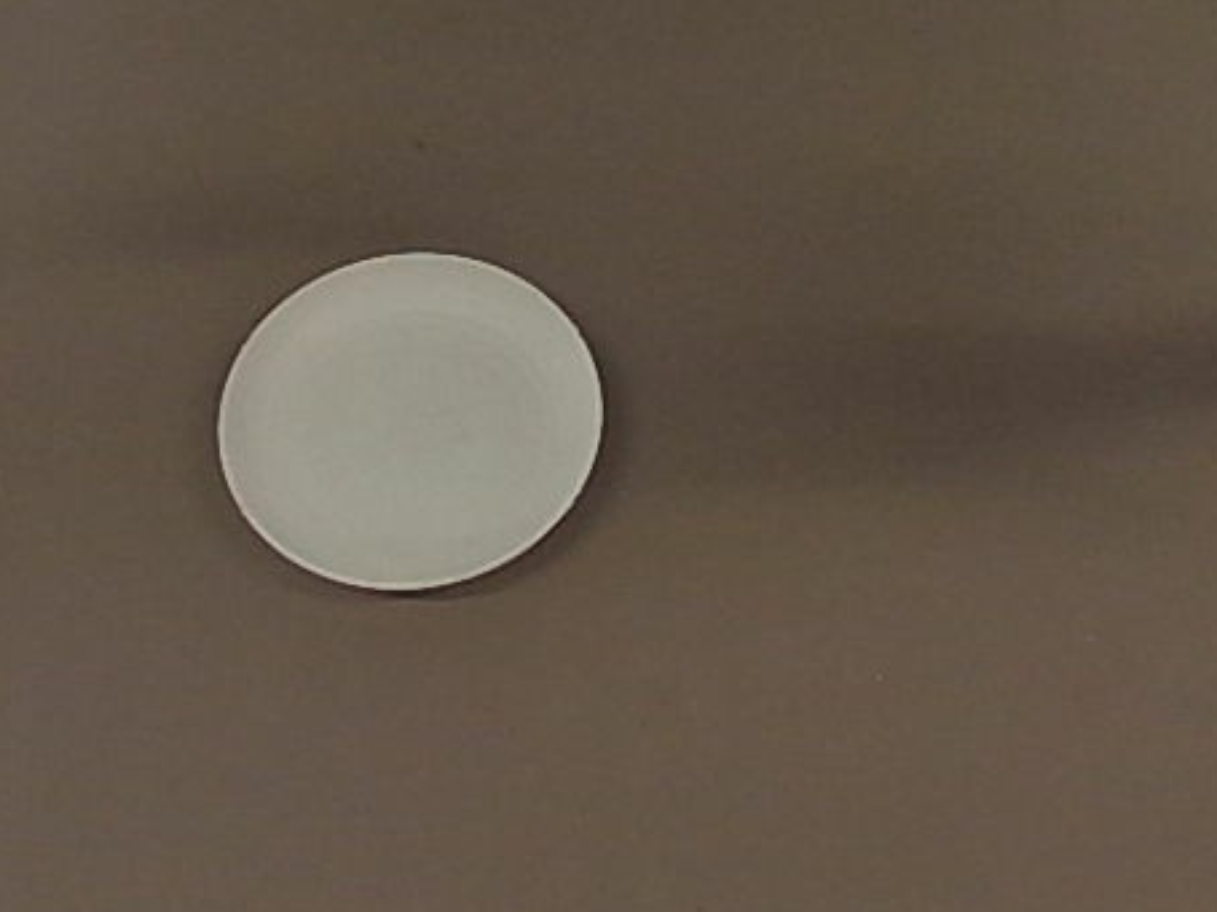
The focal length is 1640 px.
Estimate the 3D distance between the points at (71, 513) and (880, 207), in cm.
54.6
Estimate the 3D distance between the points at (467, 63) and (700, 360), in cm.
29.4
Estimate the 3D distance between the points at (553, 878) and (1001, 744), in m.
0.252
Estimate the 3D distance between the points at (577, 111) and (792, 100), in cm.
15.2
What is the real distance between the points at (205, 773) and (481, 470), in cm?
22.5
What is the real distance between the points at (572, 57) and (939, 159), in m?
0.269
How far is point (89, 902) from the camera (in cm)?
83.8
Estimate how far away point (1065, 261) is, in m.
1.082
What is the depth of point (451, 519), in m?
0.957
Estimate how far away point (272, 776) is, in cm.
87.6
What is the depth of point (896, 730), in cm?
89.8
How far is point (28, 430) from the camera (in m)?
0.994
